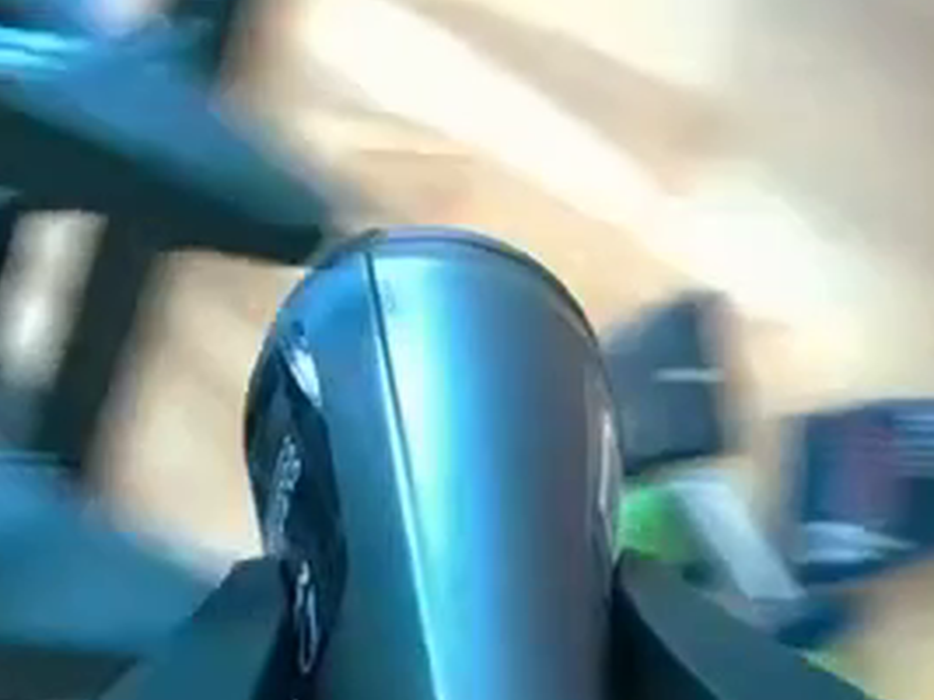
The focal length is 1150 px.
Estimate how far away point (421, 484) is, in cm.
9.3
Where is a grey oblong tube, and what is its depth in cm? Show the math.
Location: (456, 694)
Edges: (321, 660), (607, 636)
Apparent span = √((607 - 321)² + (660 - 636)²) = 287 px
True span ≈ 2.2 cm
Depth = focal length · true span / apparent span = 1150 · 2.2 / 287 = 8.8 cm
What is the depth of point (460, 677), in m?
0.082
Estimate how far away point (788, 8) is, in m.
0.302
